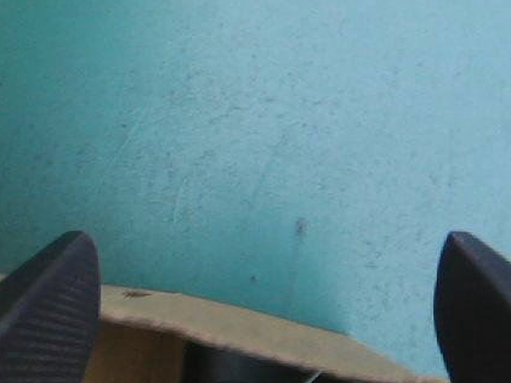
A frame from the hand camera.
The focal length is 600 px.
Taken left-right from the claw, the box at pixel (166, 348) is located five centimetres to the left.
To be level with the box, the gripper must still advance sixteen centimetres.
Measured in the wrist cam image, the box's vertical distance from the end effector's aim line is sixteen centimetres down.
